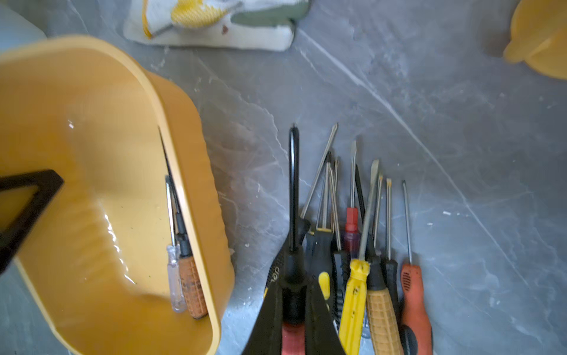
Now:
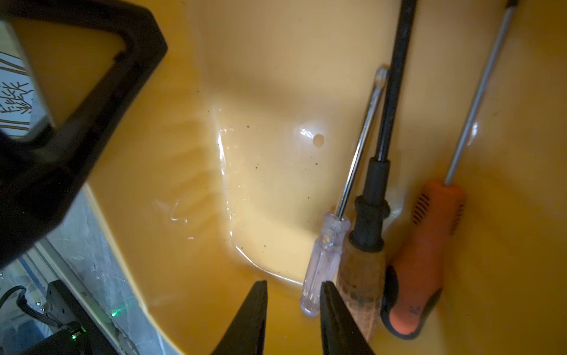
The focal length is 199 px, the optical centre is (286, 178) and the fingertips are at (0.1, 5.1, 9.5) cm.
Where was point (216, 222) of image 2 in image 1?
[112, 268]
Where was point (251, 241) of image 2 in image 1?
[140, 277]
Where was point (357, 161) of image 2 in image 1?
[172, 215]
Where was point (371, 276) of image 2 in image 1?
[189, 270]
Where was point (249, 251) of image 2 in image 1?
[141, 284]
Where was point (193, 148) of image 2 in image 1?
[89, 224]
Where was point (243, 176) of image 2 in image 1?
[124, 235]
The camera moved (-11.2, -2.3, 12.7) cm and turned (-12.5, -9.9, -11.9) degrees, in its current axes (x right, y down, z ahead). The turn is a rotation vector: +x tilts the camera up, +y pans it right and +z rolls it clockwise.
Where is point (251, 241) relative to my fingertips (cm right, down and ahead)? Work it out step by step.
In image 1: (140, 277)
Lens distortion: small
With the camera's turn undone = (140, 277) rotated by (12.5, 9.9, 11.9) degrees = (184, 197)
Shift in x = 184 - 251 = -67 px
Pixels from centre = 184 - 286 = -102 px
Depth = (focal length · move right - pixels from centre · move ahead) / shift = (199 · (-11.2) - (-102) · 12.7) / (-67) = (-2228.8 - (-1295.4)) / (-67) = -933.4 / (-67) = 13.9 cm
Right of the camera ≈ -2.4 cm
Down from the camera ≈ 4.1 cm
Offset = (right, down, depth) - fingertips = (-2.4, 4.1, 13.9) - (0.1, 5.1, 9.5) = (-2.5, -1.0, 4.4) cm
Would the fingertips close on that exact spot? no
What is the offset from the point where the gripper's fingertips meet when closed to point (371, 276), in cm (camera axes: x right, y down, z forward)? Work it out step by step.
In image 1: (189, 270)
Lens distortion: small
With the camera's turn undone = (189, 270) rotated by (12.5, 9.9, 11.9) degrees = (223, 202)
Shift in x = 223 - 371 = -148 px
Pixels from centre = 223 - 286 = -63 px
Depth = (focal length · move right - pixels from centre · move ahead) / shift = (199 · (-11.2) - (-63) · 12.7) / (-148) = (-2228.8 - (-800.1)) / (-148) = -1428.7 / (-148) = 9.7 cm
Right of the camera ≈ 4.1 cm
Down from the camera ≈ 4.4 cm
Offset = (right, down, depth) - fingertips = (4.1, 4.4, 9.7) - (0.1, 5.1, 9.5) = (4.0, -0.7, 0.2) cm
Would the fingertips close on that exact spot? maybe
